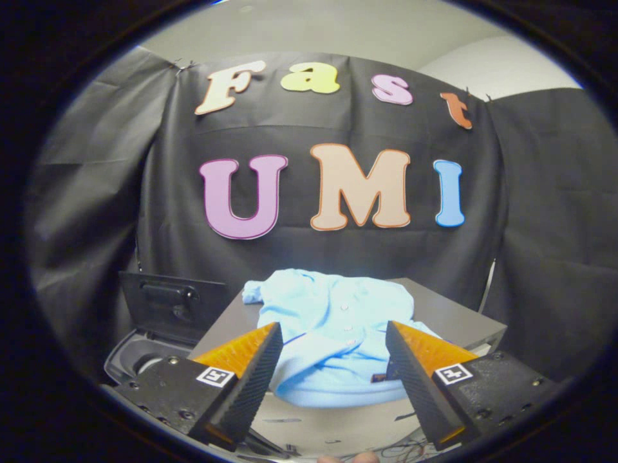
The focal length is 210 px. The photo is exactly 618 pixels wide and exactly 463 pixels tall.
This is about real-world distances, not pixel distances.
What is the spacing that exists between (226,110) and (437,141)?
786 mm

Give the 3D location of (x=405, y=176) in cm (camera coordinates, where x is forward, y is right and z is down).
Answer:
(62.6, 31.2, -21.4)

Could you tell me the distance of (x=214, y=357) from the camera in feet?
0.28

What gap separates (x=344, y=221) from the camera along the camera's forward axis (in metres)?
0.63

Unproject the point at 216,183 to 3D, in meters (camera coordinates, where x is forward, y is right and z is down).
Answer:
(0.619, -0.300, -0.176)

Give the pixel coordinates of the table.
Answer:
(456, 318)

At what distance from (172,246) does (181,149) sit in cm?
38.2

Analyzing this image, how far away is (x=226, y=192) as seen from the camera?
0.62 meters

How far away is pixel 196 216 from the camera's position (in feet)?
2.09

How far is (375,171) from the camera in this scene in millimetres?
613

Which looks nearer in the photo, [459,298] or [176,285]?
[176,285]

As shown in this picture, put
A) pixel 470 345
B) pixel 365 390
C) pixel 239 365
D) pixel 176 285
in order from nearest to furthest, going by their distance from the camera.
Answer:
pixel 239 365 → pixel 365 390 → pixel 470 345 → pixel 176 285

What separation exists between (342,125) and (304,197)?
0.31 meters

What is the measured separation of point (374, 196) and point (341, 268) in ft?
0.92

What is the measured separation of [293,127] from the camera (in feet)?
1.96

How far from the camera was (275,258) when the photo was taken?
650 mm

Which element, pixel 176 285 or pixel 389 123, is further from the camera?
pixel 389 123

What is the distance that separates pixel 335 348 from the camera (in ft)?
0.51
